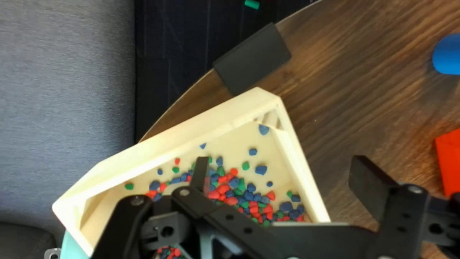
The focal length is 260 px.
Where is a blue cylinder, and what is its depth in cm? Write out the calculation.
Position in the image: (446, 54)
Opposite edges: (446, 36), (446, 73)
Apparent span = 73 - 36 = 37 px
Actual span ≈ 2.7 cm
Distance = focal length · actual span / apparent span = 260 · 2.7 / 37 = 19.0 cm
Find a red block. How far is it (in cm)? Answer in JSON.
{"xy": [224, 187], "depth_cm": 20.5}
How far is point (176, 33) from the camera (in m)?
1.159
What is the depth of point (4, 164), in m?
0.821
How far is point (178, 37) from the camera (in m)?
1.163
